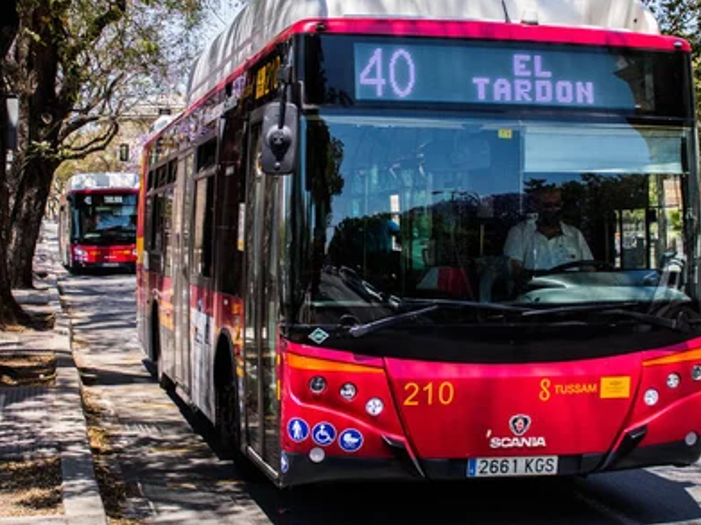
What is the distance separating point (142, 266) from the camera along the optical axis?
15.7 meters

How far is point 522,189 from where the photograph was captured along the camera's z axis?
700 cm

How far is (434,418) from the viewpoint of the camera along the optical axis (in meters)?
6.80

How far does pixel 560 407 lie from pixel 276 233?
1.86 metres

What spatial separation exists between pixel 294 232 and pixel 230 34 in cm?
378

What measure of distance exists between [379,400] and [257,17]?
3.20 meters

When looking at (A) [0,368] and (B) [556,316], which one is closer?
(B) [556,316]

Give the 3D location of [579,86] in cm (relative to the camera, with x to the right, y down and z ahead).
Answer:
(135, -103, 723)

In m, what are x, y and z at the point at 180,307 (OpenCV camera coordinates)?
(-1.57, 0.41, 11.58)

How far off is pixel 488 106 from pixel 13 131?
11.7m

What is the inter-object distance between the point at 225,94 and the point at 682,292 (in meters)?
3.92

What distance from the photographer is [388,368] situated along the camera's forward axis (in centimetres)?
672

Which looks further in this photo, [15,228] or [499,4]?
[15,228]

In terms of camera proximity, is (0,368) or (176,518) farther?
(0,368)

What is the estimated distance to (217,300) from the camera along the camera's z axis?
9151 millimetres

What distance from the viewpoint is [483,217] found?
690 cm

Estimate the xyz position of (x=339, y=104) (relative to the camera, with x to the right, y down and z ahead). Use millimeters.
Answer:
(-60, -875, 6882)

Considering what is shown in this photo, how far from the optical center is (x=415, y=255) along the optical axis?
6.82 m

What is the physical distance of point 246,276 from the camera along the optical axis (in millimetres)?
7872

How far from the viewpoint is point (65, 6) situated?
1975 cm

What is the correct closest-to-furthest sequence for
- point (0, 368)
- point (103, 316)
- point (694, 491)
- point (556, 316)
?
point (556, 316)
point (694, 491)
point (0, 368)
point (103, 316)

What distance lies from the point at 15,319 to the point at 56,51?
22.0 feet

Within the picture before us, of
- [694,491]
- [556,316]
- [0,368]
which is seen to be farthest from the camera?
[0,368]
